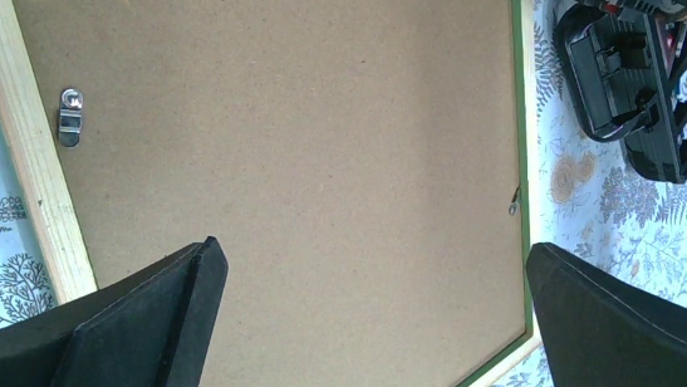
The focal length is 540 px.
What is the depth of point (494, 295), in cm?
43.9
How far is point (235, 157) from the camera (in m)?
0.269
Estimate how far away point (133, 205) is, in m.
0.241
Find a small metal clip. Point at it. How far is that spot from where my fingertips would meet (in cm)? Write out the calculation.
Where the fingertips would meet: pixel (374, 248), depth ~ 14.9 cm
Small metal clip: pixel (70, 114), depth ~ 21.8 cm
Ahead = object depth - fingertip depth = 21.8 - 14.9 = 6.9 cm
Right of the fingertips ~ -12.5 cm
Down from the fingertips ~ -4.5 cm
Straight-line distance = sqrt(ahead**2 + right**2 + down**2) = sqrt(6.9**2 + (-12.5)**2 + (-4.5)**2) = 15.0 cm
